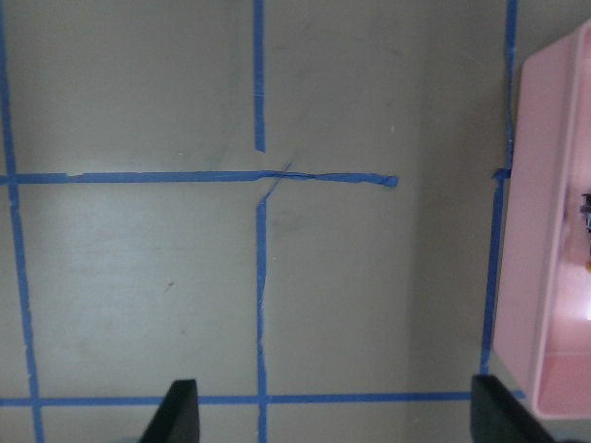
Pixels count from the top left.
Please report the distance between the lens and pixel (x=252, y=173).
44.2 centimetres
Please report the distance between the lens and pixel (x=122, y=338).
47.0 centimetres
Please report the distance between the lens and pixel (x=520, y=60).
42.7 centimetres
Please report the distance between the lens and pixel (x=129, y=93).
42.8 centimetres
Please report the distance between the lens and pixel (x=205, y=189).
44.4 centimetres
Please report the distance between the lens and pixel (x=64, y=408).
48.3 centimetres
